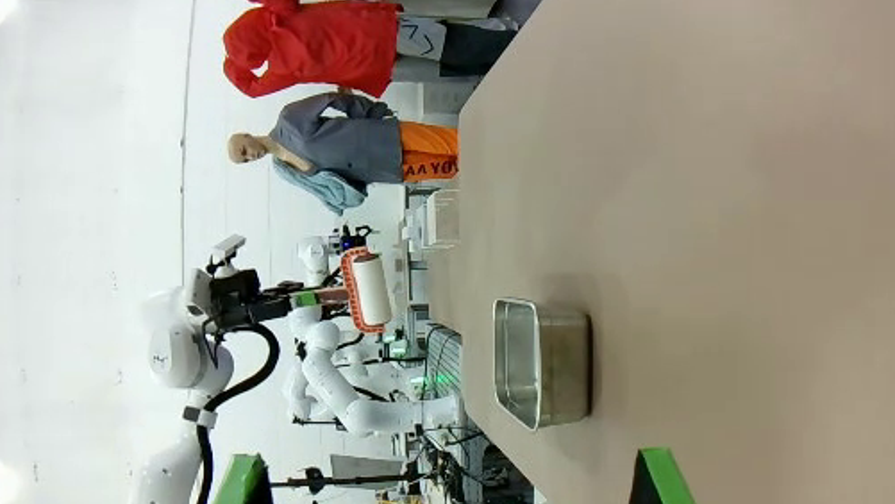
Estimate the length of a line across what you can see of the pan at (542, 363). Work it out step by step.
Physical size: about 11.4 cm
Edges: (543, 304), (543, 426)
Size in the image = 426 - 304 = 122 px
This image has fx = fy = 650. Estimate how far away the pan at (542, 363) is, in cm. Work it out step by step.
Distance = focal length * physical size / size in the image = 650 * 11.4 / 122 = 60.7 cm
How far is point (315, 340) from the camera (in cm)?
230.4
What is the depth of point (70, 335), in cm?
392.1
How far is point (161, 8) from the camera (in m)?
4.03
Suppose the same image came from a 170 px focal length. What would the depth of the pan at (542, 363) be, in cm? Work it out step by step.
Distance = focal length * physical size / size in the image = 170 * 11.4 / 122 = 15.9 cm
